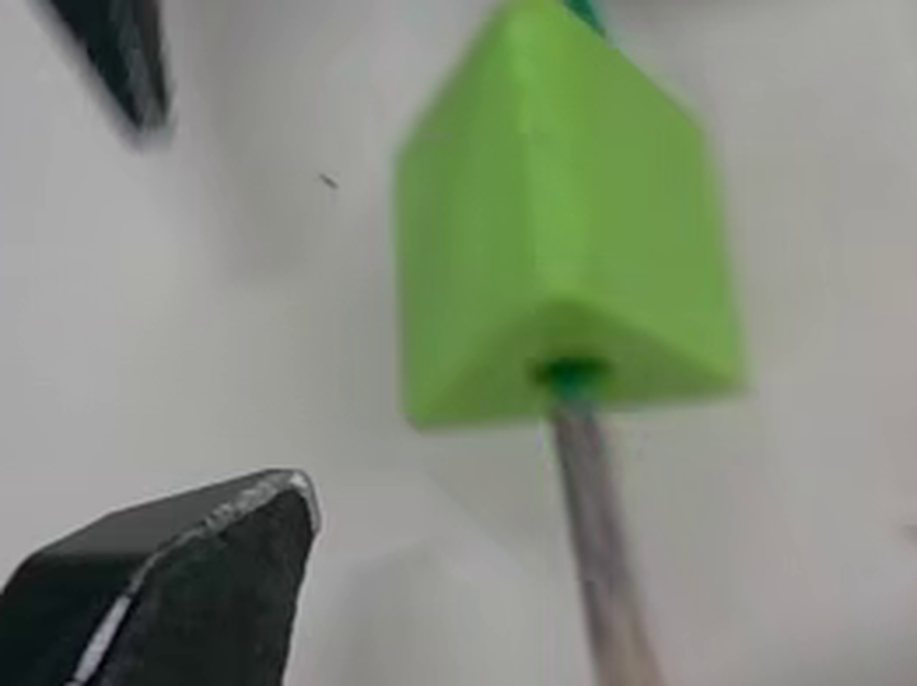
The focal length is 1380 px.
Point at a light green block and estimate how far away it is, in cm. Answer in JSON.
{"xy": [558, 183], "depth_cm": 11.4}
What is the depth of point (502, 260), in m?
0.116
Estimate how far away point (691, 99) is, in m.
0.146
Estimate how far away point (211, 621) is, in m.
0.080
